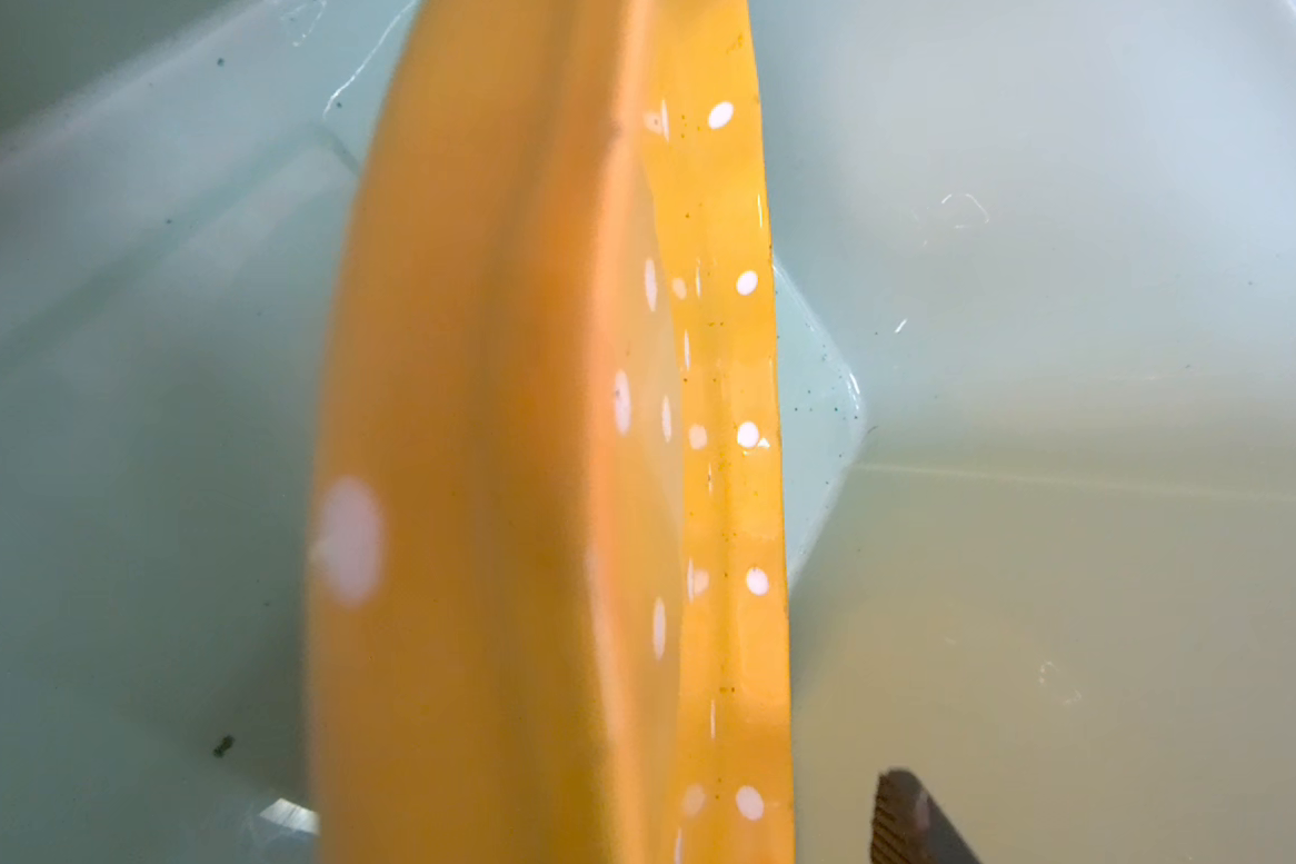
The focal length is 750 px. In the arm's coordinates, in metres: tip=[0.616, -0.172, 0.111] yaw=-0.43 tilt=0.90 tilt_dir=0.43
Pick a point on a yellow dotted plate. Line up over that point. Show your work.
Yellow dotted plate: pixel (539, 858)
Where the gripper would land: (425, 688)
Error right in the image ≈ -0.035 m (measured in the arm's xy plane; from this camera angle, the point appears right of the landing spot)
Error up in the image ≈ 0.012 m (measured in the arm's xy plane; from this camera angle, the point appears below the landing spot)
Image right, in the arm's axes = (cos(yaw), sin(yaw)) = (cos(-0.43), sin(-0.43)) = (0.909, -0.417)
Image up, in the arm's axes = (-sin(yaw), cos(yaw)) = (0.417, 0.909)
Move = error right * image right + error up * image up = -0.035 * (0.909, -0.417) + 0.012 * (0.417, 0.909) = (-0.027, 0.026) m
Target = tip + move = (0.616, -0.172) + (-0.027, 0.026) = (0.589, -0.146) m
Distance to move = sqrt((-0.027)^2 + 0.026^2) = 0.037 m
Lined up before the move (within 0.02 m)? 0.037 >= 0.02, so no
